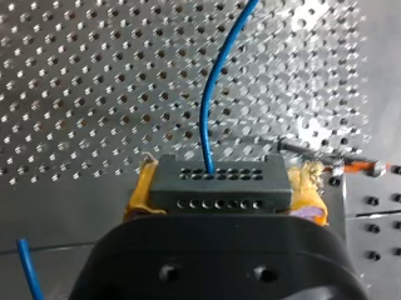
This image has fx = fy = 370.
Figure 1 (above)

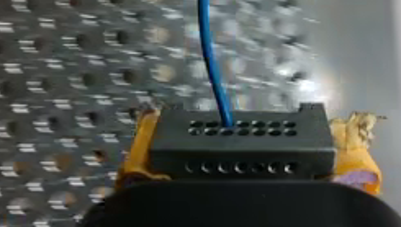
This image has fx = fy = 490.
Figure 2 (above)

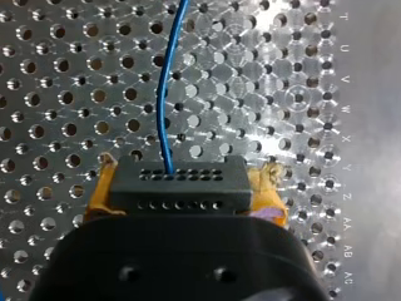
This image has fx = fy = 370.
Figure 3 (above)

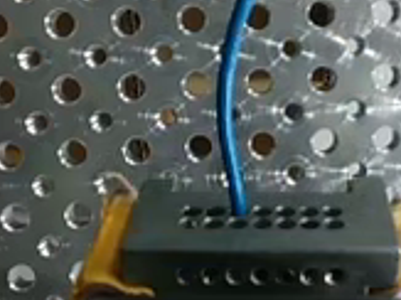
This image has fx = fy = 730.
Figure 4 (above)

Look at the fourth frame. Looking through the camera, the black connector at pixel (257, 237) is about 4 in away.
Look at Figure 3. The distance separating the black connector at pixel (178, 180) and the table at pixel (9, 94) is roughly 7 in.
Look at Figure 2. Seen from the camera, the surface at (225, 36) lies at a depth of 10 in.
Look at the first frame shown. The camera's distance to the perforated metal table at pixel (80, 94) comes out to 14 in.
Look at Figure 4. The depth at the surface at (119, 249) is 5 in.
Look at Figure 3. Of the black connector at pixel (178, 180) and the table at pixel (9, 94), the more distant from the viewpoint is the table.
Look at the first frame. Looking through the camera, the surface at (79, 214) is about 15 in away.
